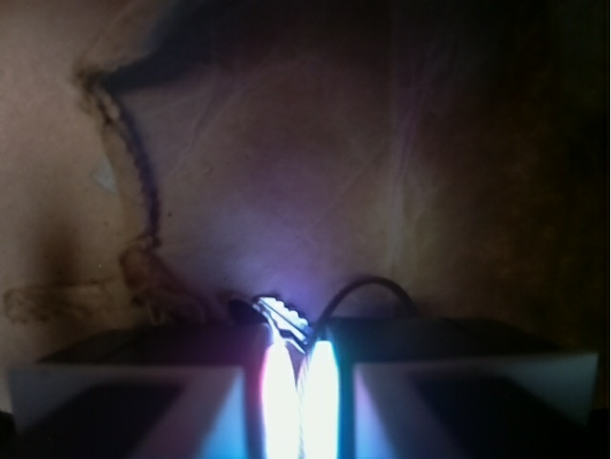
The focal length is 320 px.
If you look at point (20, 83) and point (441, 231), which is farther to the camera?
point (441, 231)

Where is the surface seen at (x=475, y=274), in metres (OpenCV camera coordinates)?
(0.043, 0.010, 0.072)

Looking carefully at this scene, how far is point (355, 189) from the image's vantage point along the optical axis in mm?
66

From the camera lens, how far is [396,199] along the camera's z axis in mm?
68

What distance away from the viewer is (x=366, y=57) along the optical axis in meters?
0.060

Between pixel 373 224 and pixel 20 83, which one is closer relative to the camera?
pixel 20 83

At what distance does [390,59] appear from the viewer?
6.1cm

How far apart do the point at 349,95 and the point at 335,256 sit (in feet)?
0.108

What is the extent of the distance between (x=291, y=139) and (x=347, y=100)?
0.014m

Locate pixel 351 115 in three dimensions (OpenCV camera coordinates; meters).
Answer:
(0.012, -0.024, 0.062)

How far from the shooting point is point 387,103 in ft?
0.207

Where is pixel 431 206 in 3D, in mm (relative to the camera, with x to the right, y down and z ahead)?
(31, -6, 69)

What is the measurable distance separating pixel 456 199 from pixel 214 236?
0.052m

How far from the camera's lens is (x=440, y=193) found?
0.223 ft

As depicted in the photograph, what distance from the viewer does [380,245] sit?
0.229 feet

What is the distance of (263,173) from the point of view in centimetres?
6.1

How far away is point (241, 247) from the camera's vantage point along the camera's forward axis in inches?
2.45

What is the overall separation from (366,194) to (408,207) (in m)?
0.010

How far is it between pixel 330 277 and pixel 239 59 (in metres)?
0.046

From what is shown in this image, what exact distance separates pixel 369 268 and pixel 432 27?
5.0 centimetres
